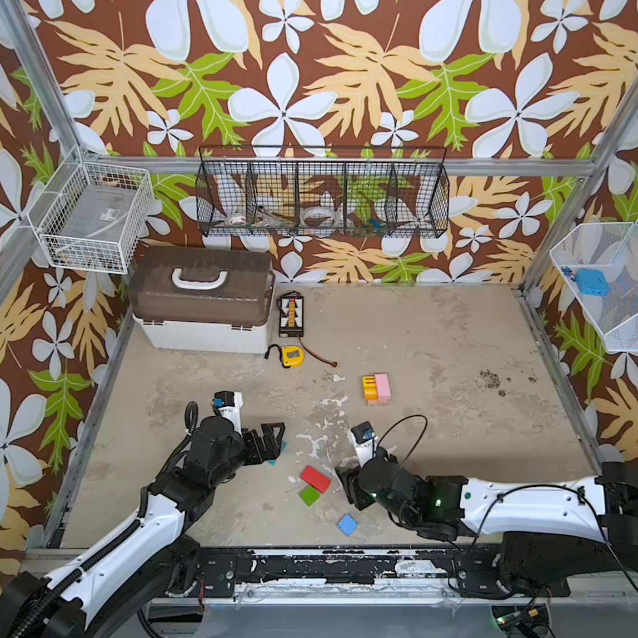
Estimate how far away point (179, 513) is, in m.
0.581
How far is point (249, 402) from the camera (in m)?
0.992
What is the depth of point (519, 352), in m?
1.081
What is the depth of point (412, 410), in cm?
97.3
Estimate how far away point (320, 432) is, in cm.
93.7
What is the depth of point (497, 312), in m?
1.174
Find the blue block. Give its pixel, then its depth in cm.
(348, 525), 80.8 cm
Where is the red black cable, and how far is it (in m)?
(332, 363), 1.051 m
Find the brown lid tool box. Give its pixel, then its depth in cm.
(203, 310), 96.6 cm
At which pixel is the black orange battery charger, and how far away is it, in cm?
(290, 313), 114.2 cm
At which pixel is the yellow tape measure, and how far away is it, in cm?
(293, 357), 104.2 cm
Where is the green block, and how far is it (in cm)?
(310, 496), 84.8 cm
